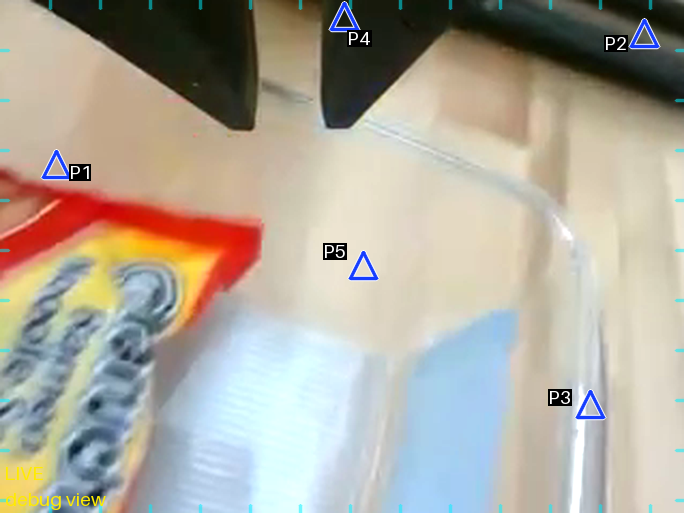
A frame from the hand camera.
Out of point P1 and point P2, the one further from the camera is point P2.
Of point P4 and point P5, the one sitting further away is point P5.
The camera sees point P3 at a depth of 27.7 cm.
